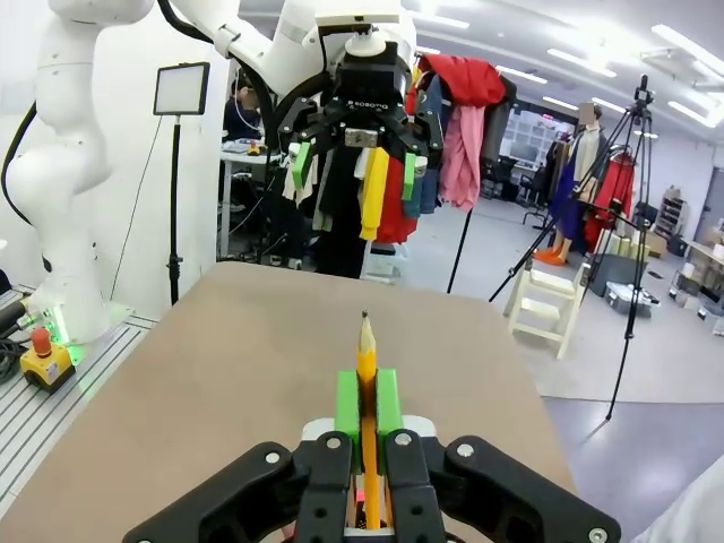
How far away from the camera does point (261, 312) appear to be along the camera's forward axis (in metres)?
0.68

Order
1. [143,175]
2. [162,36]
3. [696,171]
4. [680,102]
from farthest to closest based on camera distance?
[696,171] → [680,102] → [143,175] → [162,36]

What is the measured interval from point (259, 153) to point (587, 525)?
9.990ft

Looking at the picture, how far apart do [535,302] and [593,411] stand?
966 mm

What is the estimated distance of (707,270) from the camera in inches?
160.41

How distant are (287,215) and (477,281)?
1680 millimetres

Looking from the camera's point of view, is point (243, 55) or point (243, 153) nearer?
point (243, 55)

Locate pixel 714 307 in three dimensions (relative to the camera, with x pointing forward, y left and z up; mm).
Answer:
(3784, -4416, -310)

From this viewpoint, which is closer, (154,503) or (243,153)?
(154,503)

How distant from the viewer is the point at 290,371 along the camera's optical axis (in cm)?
55.2

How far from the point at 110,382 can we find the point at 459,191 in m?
1.77

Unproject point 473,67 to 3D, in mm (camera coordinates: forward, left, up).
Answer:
(1603, -492, 952)

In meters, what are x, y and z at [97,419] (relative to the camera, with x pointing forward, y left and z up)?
(0.397, 0.313, -0.162)

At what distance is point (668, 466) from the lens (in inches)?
62.38

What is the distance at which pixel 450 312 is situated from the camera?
0.79 meters

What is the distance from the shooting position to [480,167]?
191.1 centimetres

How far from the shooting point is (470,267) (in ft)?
12.21

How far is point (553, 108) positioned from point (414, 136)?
243.37 inches

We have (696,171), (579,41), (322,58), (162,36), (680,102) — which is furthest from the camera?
(696,171)

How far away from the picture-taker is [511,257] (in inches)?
164.83

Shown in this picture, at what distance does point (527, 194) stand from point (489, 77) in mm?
4468

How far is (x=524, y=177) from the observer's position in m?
5.59
